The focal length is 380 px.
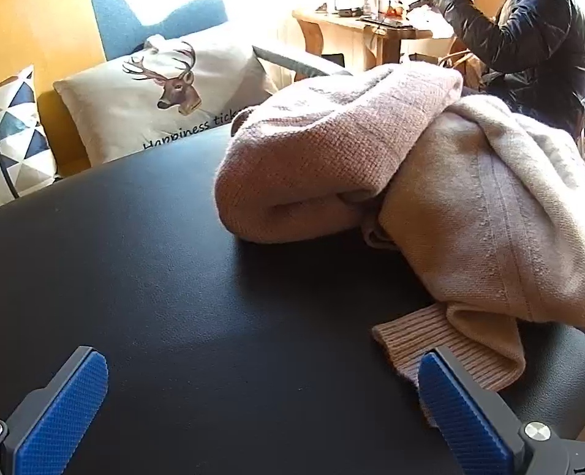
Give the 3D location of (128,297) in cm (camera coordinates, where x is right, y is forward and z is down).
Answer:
(-14.2, 30.5, 5.3)

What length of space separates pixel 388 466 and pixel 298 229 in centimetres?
20.4

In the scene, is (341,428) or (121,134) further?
(121,134)

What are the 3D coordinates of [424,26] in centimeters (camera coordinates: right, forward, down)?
(41.3, 96.6, -63.6)

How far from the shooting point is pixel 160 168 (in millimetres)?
460

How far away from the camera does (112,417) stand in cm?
22.2

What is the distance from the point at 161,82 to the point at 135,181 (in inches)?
17.78

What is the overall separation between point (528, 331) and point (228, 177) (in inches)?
10.93

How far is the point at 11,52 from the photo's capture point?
66.0cm

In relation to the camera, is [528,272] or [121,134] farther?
[121,134]

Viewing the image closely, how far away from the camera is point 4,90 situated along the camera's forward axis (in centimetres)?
63.7

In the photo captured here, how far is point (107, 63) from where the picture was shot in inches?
30.00

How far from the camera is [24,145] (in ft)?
2.252

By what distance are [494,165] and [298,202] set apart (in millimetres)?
174

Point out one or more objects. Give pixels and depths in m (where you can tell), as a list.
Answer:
- wooden desk [359,23]: 1.013 m
- black padded table [169,274]: 0.325 m
- pink sweater [329,152]: 0.274 m
- beige sweater [500,213]: 0.252 m
- dark jacket [531,23]

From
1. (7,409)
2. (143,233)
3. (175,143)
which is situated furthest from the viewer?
(175,143)

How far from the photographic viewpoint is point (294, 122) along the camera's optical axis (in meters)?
0.315

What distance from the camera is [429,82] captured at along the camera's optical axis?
344mm
